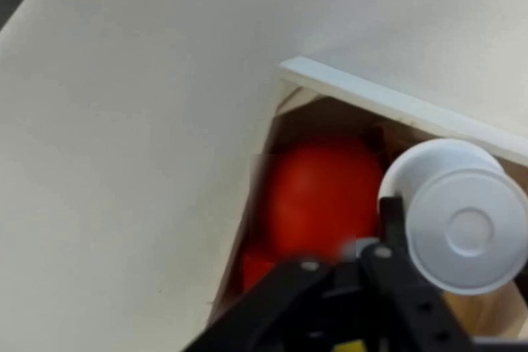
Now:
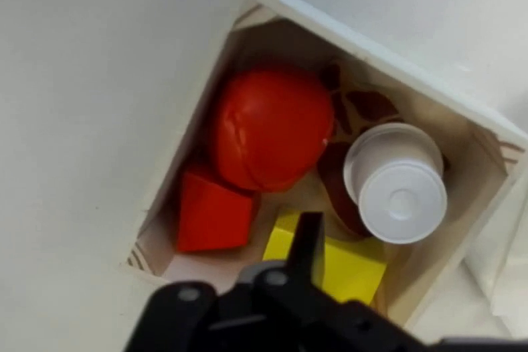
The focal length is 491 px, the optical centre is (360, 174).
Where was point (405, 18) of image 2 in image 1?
[446, 73]
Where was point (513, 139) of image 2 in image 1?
out of view
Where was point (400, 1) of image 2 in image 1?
[440, 57]
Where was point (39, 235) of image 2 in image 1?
[102, 330]
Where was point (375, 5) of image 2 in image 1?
[415, 64]
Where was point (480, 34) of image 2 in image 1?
[527, 79]
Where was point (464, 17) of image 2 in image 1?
[508, 63]
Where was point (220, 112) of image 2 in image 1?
[272, 195]
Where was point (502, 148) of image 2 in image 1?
out of view
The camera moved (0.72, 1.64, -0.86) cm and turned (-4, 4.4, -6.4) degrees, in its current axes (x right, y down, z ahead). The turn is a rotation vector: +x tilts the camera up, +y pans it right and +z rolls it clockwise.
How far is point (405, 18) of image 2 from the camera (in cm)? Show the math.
Match in image 1: (446, 73)
Lens distortion: small
With the camera's turn undone = (446, 73) rotated by (4, -4.4, 6.4) degrees = (421, 46)
Shift in y = 46 - 18 = 28 px
Pixels from centre = 46 - 174 = -128 px
Depth = (focal length * move down - pixels from centre * move ahead) / shift = (491 * 1.64 - (-128) * (-0.86)) / 28 = (805.24 - 110.08) / 28 = 695.16 / 28 = 24.8 cm
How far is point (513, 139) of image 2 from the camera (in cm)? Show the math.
Match in image 1: out of view, so can't triangulate
Estimated depth ~ 22.7 cm
